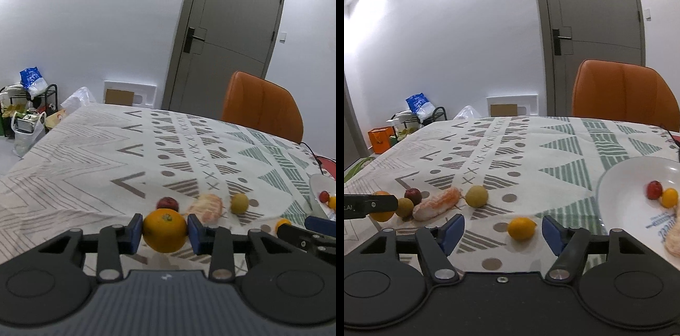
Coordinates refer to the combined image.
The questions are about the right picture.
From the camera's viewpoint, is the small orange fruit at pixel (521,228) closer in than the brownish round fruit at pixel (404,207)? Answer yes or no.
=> Yes.
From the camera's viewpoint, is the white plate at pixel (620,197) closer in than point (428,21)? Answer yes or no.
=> Yes.
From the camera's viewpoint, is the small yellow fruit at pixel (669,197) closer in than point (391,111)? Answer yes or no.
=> Yes.
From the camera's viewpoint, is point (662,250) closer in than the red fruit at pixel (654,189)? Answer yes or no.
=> Yes.
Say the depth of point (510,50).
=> 1.423 m.
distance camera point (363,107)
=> 1.994 m.
